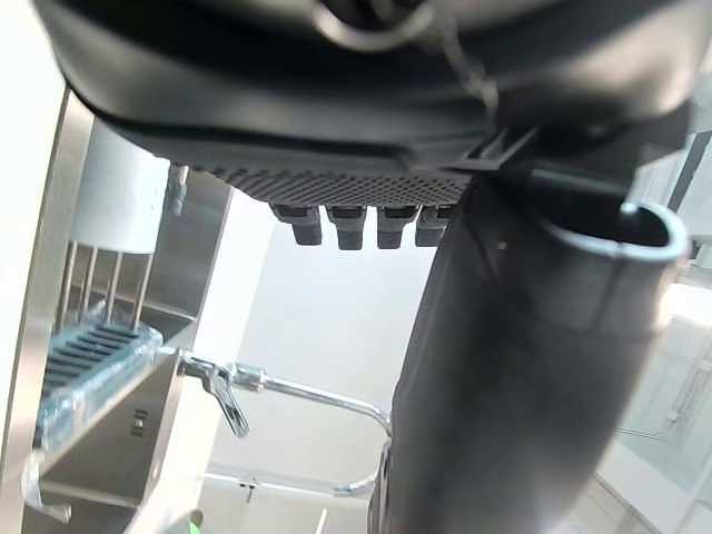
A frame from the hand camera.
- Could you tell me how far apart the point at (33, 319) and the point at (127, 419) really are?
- About 15.3 inches.
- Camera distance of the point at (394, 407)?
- About 3.4 inches.
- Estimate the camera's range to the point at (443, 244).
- About 2.7 inches.
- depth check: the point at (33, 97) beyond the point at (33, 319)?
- No.
